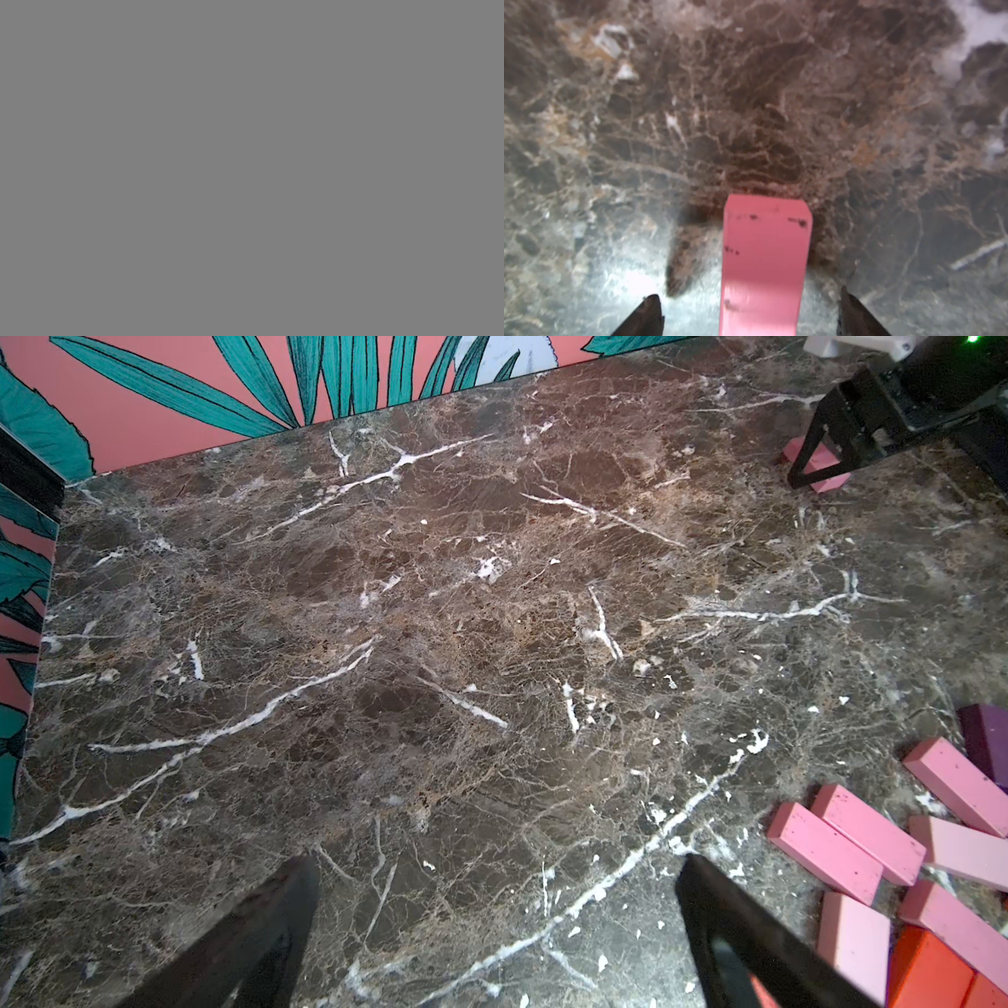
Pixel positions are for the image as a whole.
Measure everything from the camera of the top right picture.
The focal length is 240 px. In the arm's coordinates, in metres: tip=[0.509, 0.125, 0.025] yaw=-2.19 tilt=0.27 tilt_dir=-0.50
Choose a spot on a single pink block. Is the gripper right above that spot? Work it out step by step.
Single pink block: at (764, 274)
Going straight down, the gripper lands at: (749, 305)
Offset right in the image ≈ 0.005 m
Offset up in the image ≈ 0.021 m
Image right, in the arm's axes = (cos(yaw), sin(yaw)) = (cos(-2.19), sin(-2.19)) = (-0.580, -0.814)
Image up, in the arm's axes = (-sin(yaw), cos(yaw)) = (0.814, -0.580)
Move = offset right · image right + offset up · image up = 0.005 · (-0.580, -0.814) + 0.021 · (0.814, -0.580) = (0.014, -0.016) m
Target = tip + move = (0.509, 0.125) + (0.014, -0.016) = (0.523, 0.109) m
Length of the move = √(0.014² + (-0.016)²) = 0.021 m
Lined up (within 0.02 m)? 0.021 ≥ 0.02, so no
